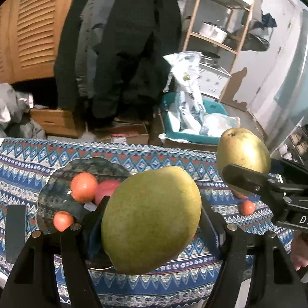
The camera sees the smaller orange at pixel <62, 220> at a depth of 23 cm.
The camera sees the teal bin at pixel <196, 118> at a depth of 59 cm.
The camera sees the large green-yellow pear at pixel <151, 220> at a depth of 7 cm.
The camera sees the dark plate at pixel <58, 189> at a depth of 28 cm.
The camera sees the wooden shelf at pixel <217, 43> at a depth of 52 cm.
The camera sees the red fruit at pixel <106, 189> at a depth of 26 cm.
